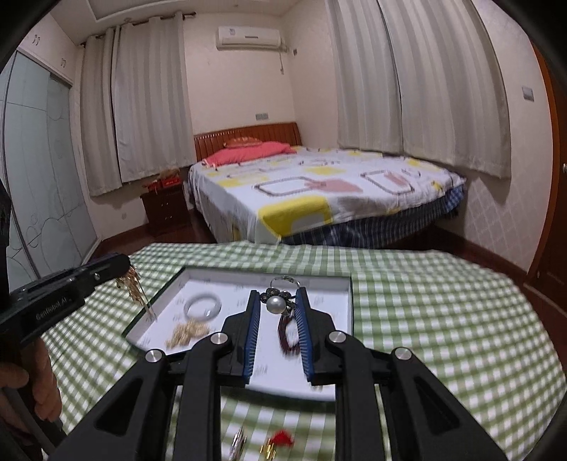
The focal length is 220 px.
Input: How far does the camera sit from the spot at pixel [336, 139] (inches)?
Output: It's roughly 83 inches from the lens.
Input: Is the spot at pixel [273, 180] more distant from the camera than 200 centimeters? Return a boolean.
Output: False
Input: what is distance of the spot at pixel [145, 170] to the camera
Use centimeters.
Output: Somewhere near 199 centimeters.
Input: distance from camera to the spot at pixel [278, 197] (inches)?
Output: It's roughly 26 inches from the lens.
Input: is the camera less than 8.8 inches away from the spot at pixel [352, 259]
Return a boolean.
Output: False
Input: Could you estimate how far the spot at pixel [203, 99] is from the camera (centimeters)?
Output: It's roughly 205 centimeters from the lens.
